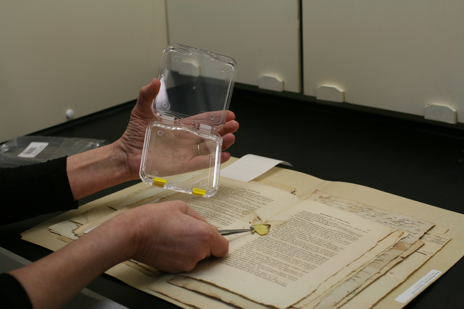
- the hinged plastic lid seen at (x=187, y=120) len: 21.5 cm
- the hinged plastic lid seen at (x=187, y=120) est. width: 10.2 cm
- the white paper slip seen at (x=250, y=167) camera distance: 94.3 cm
- lens-to-metal tweezers distance: 75.5 cm
